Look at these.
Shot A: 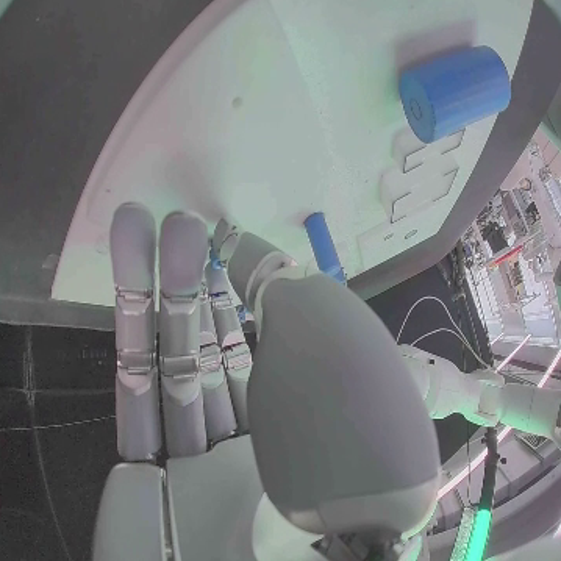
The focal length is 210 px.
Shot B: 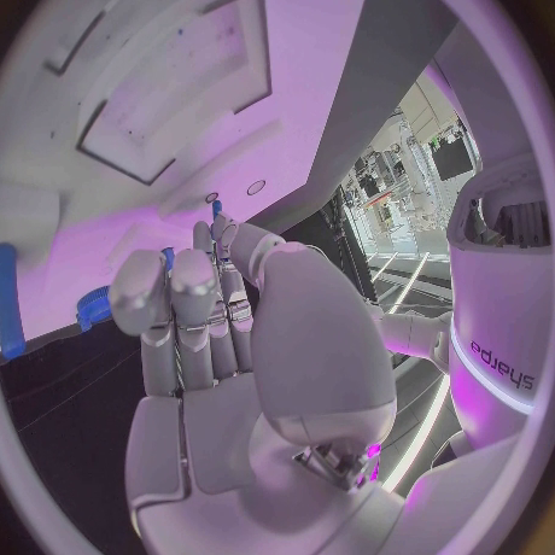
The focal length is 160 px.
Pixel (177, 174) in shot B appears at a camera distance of 8.3 centimetres.
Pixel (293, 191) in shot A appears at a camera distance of 14.3 centimetres.
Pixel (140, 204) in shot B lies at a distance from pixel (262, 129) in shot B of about 9.4 centimetres.
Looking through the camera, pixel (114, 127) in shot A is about 6.7 centimetres away.
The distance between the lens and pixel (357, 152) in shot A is 12.9 centimetres.
